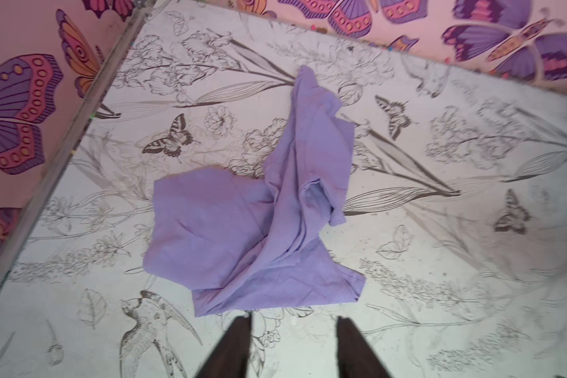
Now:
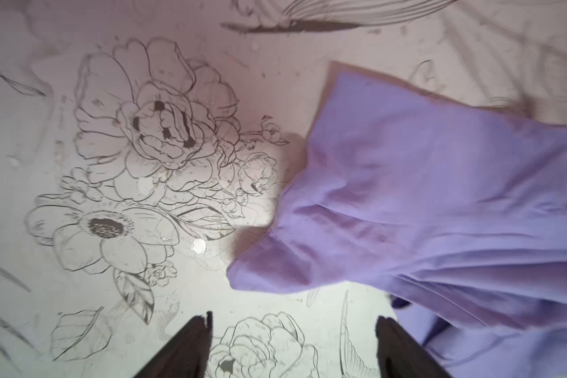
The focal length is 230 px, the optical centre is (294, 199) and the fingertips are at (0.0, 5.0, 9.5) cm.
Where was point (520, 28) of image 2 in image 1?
[442, 210]
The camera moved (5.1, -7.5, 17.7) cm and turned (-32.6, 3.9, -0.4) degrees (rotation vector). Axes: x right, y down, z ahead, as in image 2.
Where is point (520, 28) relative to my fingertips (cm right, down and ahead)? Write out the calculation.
In image 1: (442, 210)
Lens distortion: small
With the camera's turn undone = (442, 210) rotated by (32.6, -3.9, 0.4) degrees = (440, 71)
Disparity in x = 440 - 520 = -80 px
Pixels from centre = 440 - 294 = 146 px
Depth = (focal length · move right - pixels from centre · move ahead) / disparity = (230 · 5.1 - 146 · 17.7) / (-80) = (1173 - 2584.2) / (-80) = -1411.2 / (-80) = 17.6 cm
Right of the camera ≈ 17.4 cm
Down from the camera ≈ -12.3 cm
From the fingertips = (right, down, depth) - fingertips = (17.4, -12.3, 17.6) - (0.0, 5.0, 9.5) = (17.4, -17.3, 8.1) cm
Between the fingers? no
